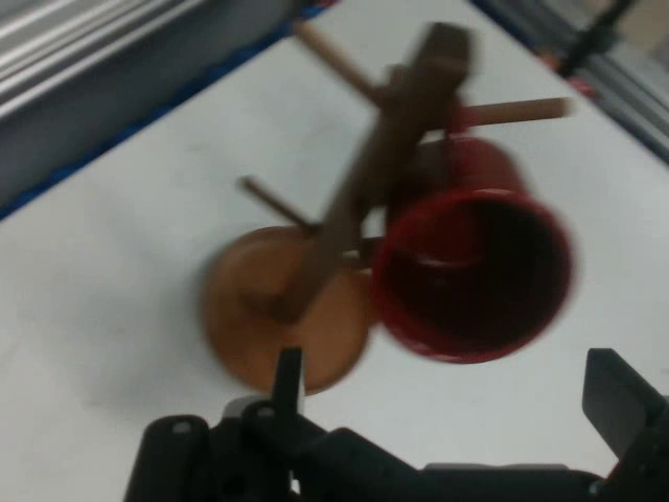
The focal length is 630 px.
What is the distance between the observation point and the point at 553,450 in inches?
21.64

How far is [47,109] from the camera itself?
659 mm

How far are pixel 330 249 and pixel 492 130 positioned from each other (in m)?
0.365

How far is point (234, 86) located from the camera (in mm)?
631

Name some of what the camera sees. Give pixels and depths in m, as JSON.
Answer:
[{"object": "mug", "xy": [469, 278], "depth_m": 0.385}]

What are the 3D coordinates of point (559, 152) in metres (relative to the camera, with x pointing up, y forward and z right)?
(0.110, 0.712, 0.251)

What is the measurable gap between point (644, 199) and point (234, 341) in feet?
1.621

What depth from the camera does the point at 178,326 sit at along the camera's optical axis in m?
0.508

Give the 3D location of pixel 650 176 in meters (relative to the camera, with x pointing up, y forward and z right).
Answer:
(0.085, 0.734, 0.363)

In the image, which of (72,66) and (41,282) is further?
(72,66)

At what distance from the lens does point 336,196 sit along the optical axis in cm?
37.4

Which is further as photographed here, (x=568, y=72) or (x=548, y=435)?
(x=568, y=72)

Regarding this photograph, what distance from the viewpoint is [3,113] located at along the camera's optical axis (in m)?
0.575

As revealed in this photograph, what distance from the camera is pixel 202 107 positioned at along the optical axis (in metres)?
0.610

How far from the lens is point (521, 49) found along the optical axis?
2.527 feet

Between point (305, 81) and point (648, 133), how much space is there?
21.54 inches

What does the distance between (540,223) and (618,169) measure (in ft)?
1.589

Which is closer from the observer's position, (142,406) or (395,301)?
(395,301)
